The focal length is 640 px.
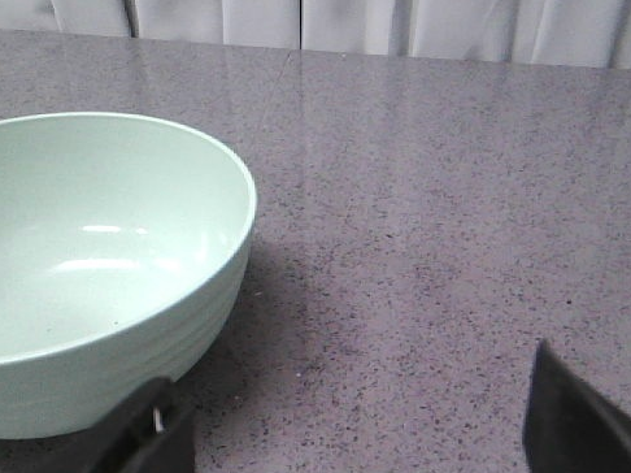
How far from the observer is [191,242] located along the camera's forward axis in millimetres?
383

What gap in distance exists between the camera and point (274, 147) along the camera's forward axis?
22.28 inches

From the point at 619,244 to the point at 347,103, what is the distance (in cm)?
29.9

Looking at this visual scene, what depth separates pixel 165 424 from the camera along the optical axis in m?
0.10

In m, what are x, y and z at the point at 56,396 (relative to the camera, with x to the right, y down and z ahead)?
(-0.099, 0.061, 0.251)

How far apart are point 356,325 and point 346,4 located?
46.9cm

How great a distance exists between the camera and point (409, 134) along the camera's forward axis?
0.59m

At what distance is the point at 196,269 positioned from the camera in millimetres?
375

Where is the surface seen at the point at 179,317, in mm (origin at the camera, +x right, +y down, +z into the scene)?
(-55, 33, 260)

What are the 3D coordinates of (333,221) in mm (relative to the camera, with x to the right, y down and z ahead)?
(13, -11, 474)

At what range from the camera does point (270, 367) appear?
1.172ft

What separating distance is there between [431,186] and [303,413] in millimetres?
248

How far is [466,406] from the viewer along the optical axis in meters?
0.34

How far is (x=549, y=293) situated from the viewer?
16.16 inches

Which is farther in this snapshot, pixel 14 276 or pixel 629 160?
pixel 629 160

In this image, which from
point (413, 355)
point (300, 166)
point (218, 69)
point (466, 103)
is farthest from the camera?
point (218, 69)

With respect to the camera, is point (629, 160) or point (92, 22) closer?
point (629, 160)

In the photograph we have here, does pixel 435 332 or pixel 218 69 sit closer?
pixel 435 332

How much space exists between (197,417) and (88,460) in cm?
25.3

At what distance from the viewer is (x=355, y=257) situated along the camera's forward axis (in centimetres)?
43.8

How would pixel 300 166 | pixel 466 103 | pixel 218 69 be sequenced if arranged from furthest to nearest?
pixel 218 69 → pixel 466 103 → pixel 300 166

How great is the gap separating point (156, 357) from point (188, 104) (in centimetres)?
40.9

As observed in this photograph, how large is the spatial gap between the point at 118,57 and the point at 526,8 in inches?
17.85
